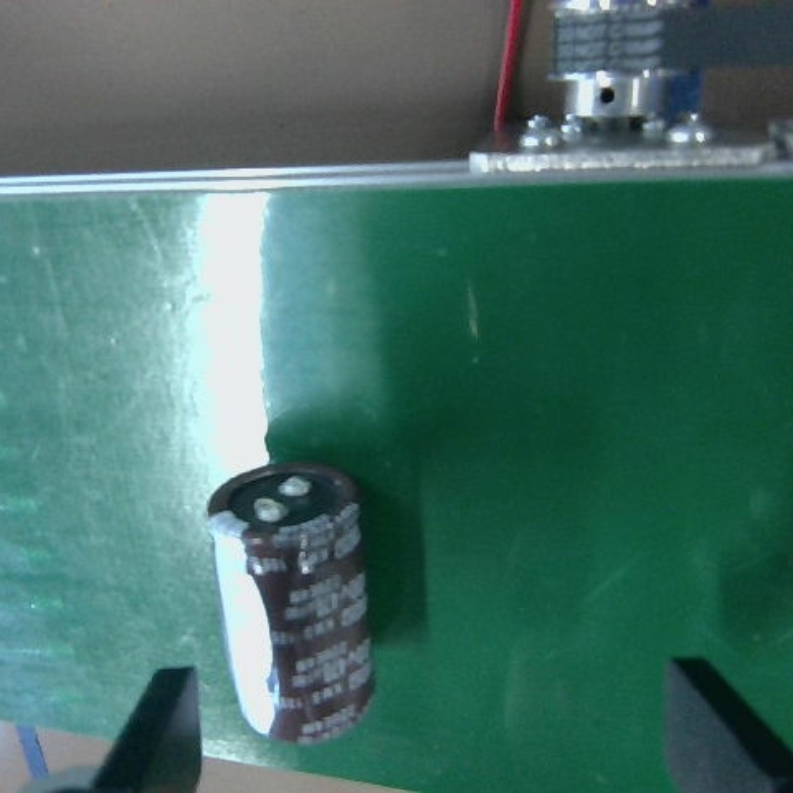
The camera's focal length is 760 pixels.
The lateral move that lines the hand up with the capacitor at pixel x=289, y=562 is 2.7 centimetres to the left.
